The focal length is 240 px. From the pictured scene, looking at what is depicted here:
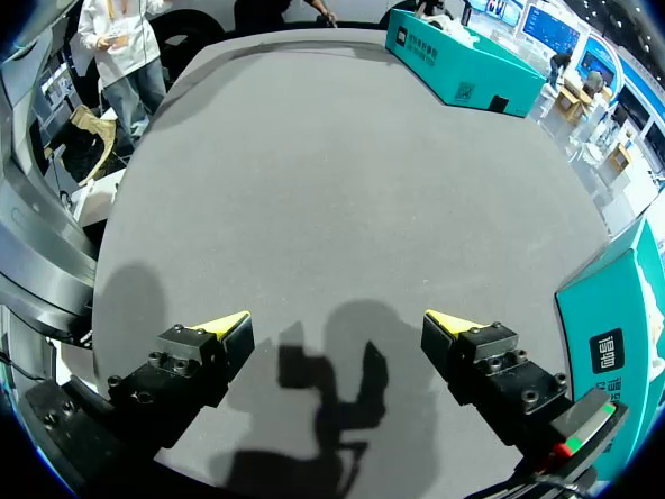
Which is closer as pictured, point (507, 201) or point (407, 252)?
point (407, 252)

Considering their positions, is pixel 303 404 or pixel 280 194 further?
pixel 280 194

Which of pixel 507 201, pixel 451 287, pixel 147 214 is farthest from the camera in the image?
pixel 507 201

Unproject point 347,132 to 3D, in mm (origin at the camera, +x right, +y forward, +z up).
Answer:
(22, 316, 170)

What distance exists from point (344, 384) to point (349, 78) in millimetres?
517

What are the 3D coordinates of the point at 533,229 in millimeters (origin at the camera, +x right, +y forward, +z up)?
(293, 257, 22)

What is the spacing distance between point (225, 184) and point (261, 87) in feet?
0.856

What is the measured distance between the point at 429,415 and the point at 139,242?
376 millimetres

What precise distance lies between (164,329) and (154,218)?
146 mm

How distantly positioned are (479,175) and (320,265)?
266 mm

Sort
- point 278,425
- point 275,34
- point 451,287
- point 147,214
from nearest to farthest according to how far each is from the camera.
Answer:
point 278,425
point 451,287
point 147,214
point 275,34

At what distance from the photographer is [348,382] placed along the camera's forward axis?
186 mm

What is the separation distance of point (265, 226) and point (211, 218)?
0.069m

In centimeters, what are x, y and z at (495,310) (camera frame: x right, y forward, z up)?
(17.8, 21.1, -7.1)

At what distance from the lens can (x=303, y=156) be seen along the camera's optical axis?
29.1 centimetres

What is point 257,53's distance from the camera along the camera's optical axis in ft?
1.559

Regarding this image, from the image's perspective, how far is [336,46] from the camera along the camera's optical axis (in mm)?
498

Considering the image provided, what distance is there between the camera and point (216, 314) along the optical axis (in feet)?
0.674

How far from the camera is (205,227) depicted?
0.800 ft

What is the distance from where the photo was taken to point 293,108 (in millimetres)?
341

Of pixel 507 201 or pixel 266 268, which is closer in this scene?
pixel 266 268

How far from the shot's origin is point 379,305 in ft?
0.709

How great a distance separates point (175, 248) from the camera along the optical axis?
231mm
